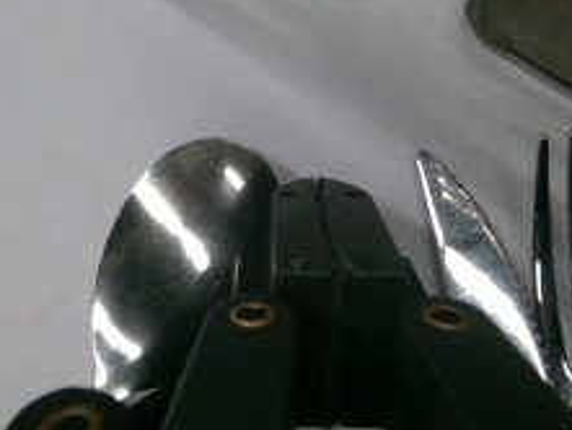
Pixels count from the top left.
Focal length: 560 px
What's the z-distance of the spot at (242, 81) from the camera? 12.9 cm.
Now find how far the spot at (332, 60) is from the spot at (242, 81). 2.1 cm.
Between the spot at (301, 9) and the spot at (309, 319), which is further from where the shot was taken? The spot at (301, 9).
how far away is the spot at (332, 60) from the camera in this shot 12.9 cm.
